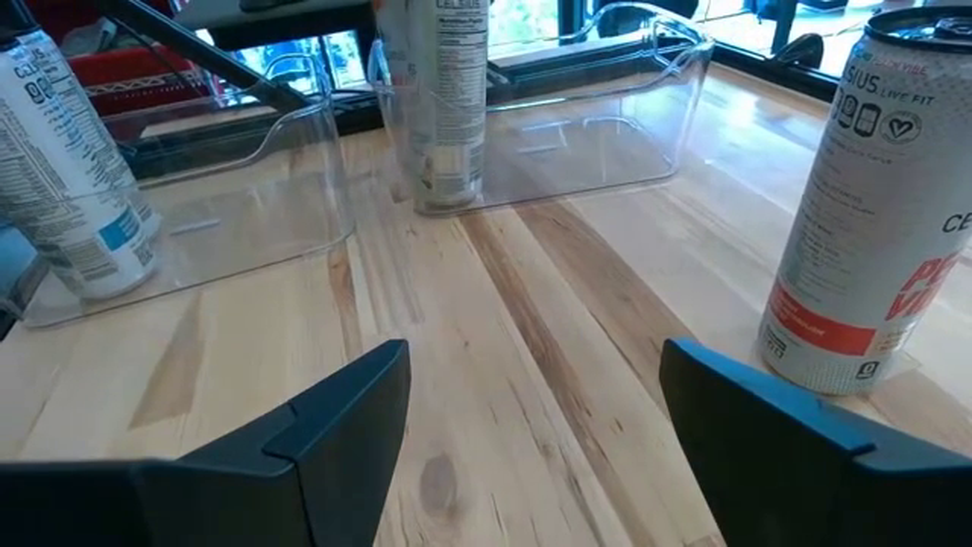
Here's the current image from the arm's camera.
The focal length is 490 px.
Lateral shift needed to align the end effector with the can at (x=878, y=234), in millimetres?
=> right by 130
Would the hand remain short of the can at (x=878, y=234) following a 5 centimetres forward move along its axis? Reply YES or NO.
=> YES
